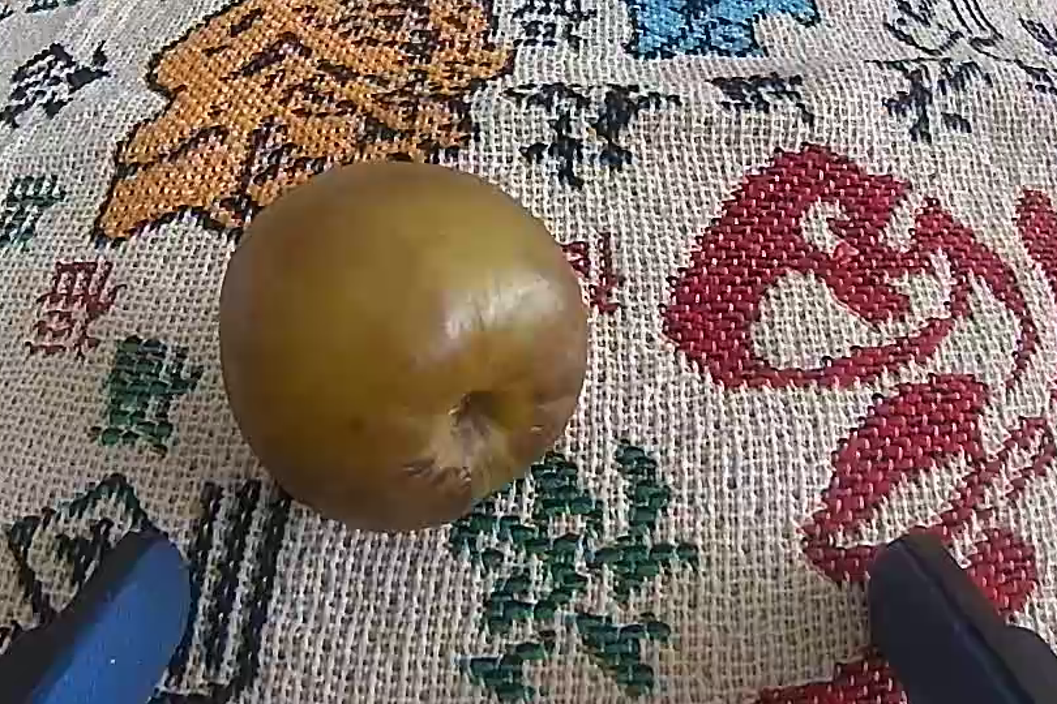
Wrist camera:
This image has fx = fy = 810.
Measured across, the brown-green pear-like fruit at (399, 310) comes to 0.045 m.
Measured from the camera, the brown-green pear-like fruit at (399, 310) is 0.087 m away.
